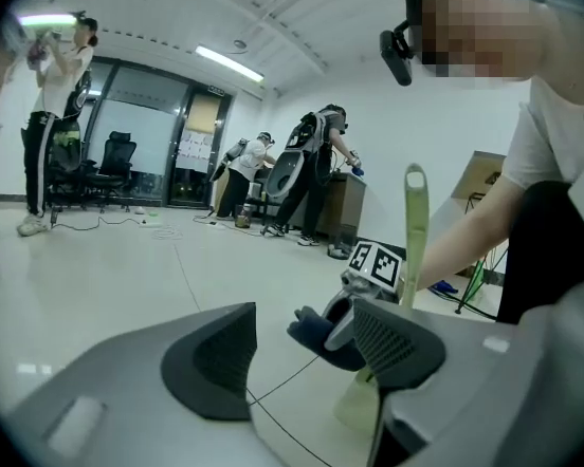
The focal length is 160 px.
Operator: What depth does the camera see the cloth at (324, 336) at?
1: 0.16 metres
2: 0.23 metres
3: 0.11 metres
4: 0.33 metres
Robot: 2: 0.23 metres
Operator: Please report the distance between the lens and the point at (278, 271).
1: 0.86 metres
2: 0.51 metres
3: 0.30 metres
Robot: 1: 0.86 metres
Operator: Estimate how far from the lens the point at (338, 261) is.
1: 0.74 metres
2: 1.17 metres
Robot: 2: 1.17 metres
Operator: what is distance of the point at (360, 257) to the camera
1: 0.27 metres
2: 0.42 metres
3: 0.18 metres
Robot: 1: 0.27 metres
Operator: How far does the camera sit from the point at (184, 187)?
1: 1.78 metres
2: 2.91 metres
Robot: 2: 2.91 metres
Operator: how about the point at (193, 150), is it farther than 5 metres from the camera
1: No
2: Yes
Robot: 1: No
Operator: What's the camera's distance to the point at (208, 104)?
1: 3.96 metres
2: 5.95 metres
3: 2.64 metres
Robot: 3: 2.64 metres
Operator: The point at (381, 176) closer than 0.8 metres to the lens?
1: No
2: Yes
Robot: 1: No
